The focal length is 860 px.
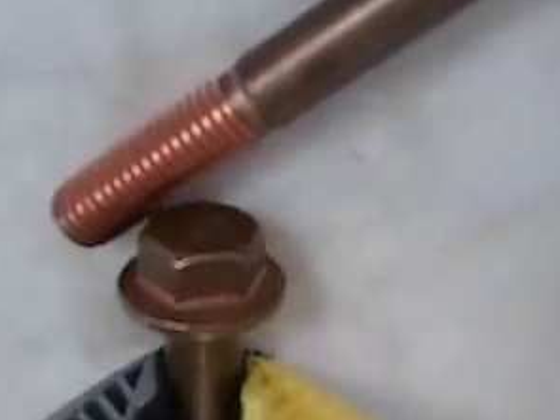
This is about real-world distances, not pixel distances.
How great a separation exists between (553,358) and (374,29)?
60 millimetres

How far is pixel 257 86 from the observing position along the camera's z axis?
10.9 cm

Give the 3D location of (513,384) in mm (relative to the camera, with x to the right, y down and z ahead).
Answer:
(36, 27, 133)

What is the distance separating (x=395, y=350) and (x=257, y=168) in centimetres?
3.7

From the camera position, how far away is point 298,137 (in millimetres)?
120

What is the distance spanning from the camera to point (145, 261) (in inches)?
4.25

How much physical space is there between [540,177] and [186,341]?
5.4cm

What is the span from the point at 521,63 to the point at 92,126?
0.059 metres

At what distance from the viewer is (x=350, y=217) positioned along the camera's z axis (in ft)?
0.409

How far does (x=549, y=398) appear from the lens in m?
0.133

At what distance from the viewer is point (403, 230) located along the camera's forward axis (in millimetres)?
125

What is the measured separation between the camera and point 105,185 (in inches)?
4.56

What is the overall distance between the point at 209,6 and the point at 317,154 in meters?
0.025

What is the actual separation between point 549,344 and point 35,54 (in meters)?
0.086

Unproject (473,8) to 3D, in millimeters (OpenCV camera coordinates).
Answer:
(25, -26, 113)

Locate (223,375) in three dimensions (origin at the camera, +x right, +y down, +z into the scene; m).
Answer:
(-0.008, 0.022, 0.114)

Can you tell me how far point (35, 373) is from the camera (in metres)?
0.135

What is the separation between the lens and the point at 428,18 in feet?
0.342
